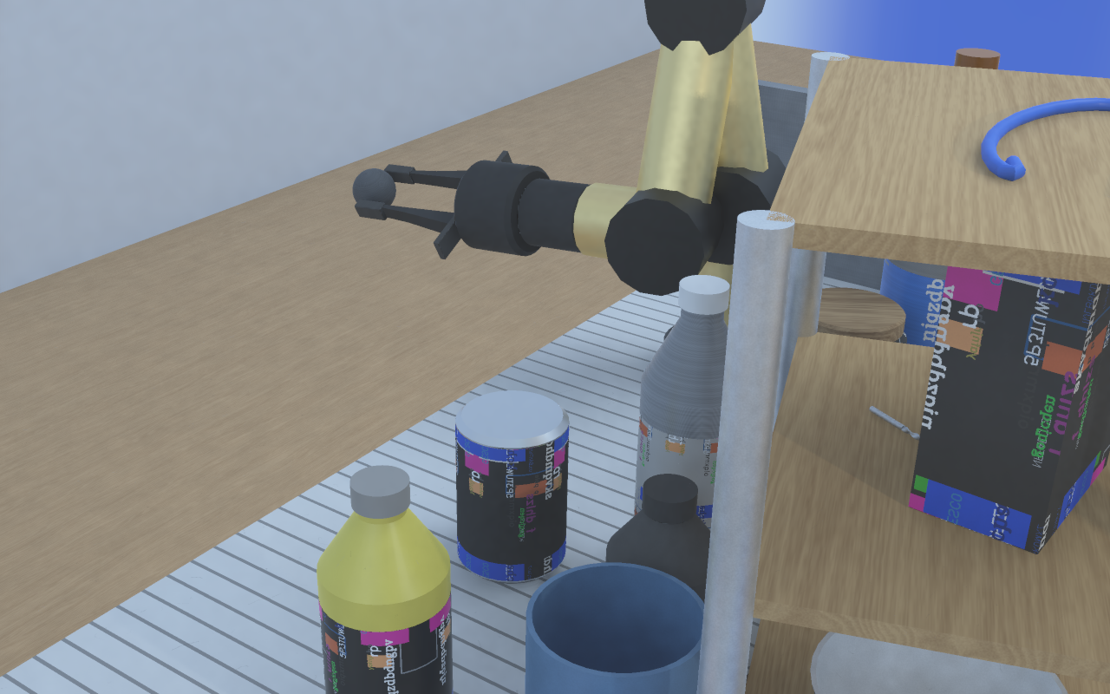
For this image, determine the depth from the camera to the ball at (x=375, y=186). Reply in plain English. Along the camera's viewing axis, the ball at (x=375, y=186) is 45.4 in out.
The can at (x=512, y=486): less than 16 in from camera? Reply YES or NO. NO
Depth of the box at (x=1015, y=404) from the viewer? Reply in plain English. The box at (x=1015, y=404) is at a depth of 21.9 in.
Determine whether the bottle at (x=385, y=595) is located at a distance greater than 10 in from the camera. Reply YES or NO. YES
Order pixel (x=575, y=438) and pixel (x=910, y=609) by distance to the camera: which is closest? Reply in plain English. Between pixel (x=575, y=438) and pixel (x=910, y=609), the one that comes first in depth is pixel (x=910, y=609).
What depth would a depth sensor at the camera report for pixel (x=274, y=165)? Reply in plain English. From the lens, pixel (x=274, y=165) is about 141.6 in away.
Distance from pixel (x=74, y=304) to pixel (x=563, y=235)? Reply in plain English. The Euclidean distance from pixel (x=563, y=235) to pixel (x=74, y=304) measures 84.8 in.
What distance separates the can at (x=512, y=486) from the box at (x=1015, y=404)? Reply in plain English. The estimated distance from the box at (x=1015, y=404) to the can at (x=512, y=486) is 13.6 in.
